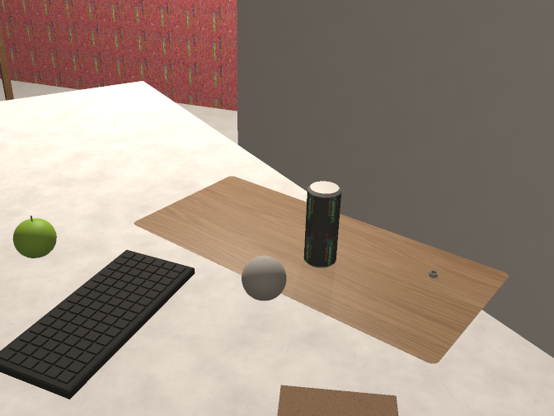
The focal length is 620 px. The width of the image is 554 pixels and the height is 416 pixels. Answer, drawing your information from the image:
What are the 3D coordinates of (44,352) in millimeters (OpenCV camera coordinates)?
(-298, 185, 785)

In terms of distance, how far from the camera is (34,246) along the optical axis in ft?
3.216

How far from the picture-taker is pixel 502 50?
1.201m

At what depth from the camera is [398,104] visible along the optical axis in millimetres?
1480

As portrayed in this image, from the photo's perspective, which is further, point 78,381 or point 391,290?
point 391,290

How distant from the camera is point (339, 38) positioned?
161.3cm

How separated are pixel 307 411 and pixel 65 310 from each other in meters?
0.380

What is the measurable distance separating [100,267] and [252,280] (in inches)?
10.68

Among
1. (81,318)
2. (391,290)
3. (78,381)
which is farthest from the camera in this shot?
(391,290)

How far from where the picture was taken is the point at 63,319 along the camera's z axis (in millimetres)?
847

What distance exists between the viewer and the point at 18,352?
78.9 cm

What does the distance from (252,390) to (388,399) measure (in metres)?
0.163

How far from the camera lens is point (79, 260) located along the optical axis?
3.319ft

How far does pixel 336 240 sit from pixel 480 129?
1.585 ft

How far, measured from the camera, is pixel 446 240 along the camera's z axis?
4.750ft

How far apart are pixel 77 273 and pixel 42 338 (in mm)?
182

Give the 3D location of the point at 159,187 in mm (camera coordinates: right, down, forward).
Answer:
(-240, -41, 1262)

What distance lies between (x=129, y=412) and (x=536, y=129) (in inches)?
34.93

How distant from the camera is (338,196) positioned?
3.136 feet

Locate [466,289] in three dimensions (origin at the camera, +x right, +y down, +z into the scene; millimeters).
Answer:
(291, 125, 967)

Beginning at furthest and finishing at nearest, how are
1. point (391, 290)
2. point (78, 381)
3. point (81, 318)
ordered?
point (391, 290) > point (81, 318) > point (78, 381)

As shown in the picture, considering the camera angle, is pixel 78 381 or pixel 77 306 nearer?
pixel 78 381
